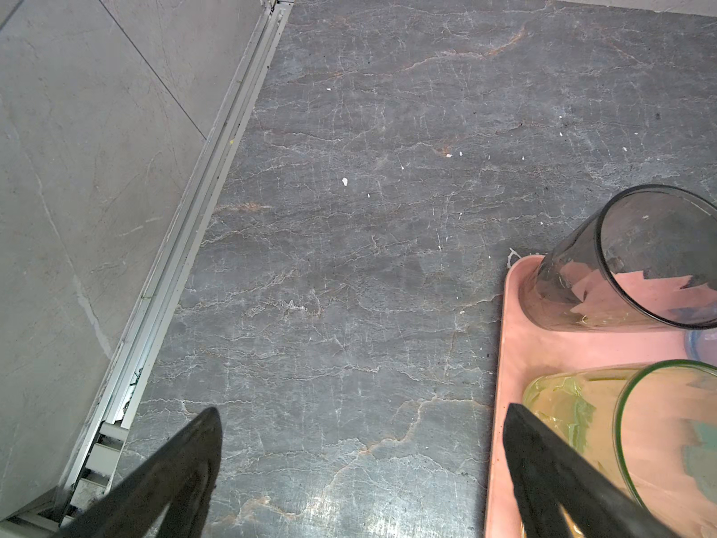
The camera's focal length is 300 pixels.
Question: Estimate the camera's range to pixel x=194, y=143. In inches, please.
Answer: Approximately 16.9 inches.

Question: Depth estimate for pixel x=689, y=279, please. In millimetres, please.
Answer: Looks like 193 millimetres.

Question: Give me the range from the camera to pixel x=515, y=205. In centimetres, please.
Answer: Approximately 33.5 centimetres.

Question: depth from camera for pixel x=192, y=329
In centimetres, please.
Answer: Around 32.8 centimetres.

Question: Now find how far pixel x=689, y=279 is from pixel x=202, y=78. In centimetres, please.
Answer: Roughly 55.3 centimetres in a straight line.

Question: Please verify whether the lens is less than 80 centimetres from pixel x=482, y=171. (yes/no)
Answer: yes

